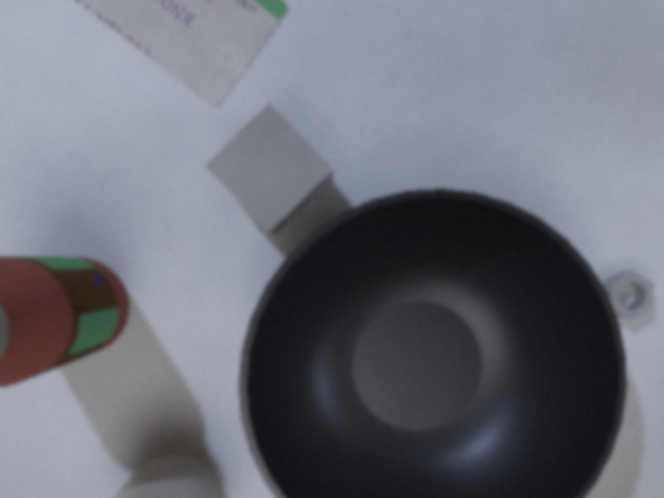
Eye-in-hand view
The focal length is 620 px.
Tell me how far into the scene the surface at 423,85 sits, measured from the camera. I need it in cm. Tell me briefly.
Measured from the camera, the surface at 423,85 is 28.0 cm away.
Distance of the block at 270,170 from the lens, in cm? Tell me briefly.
In this image, the depth of the block at 270,170 is roughly 24.4 cm.
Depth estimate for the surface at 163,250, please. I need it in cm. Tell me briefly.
The surface at 163,250 has a depth from the camera of 27.8 cm.
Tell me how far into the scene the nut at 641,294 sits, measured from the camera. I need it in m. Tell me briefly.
Looking through the camera, the nut at 641,294 is about 0.273 m away.
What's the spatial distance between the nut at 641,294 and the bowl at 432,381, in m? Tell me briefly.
The real-world distance between the nut at 641,294 and the bowl at 432,381 is approximately 0.102 m.
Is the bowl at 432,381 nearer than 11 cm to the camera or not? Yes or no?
no
